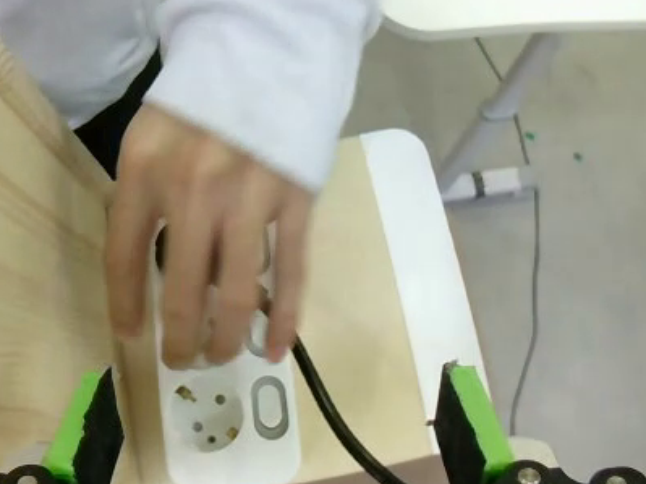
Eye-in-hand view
true distance pixel (471, 295) to pixel (63, 326) (centimeters) = 120.8
measured depth of pixel (514, 481) (centimeters) = 9.2
estimated depth of pixel (63, 326) (centimeters) = 23.4
camera-nearest of pixel (463, 148) and pixel (21, 387) = pixel (21, 387)
pixel (21, 387) distance from pixel (298, 41) (centimeters) = 17.1
estimated depth of pixel (471, 295) (centimeters) = 134.6
pixel (298, 41) distance to camera (centimeters) = 23.0
measured depth of pixel (18, 177) (centimeters) = 20.8
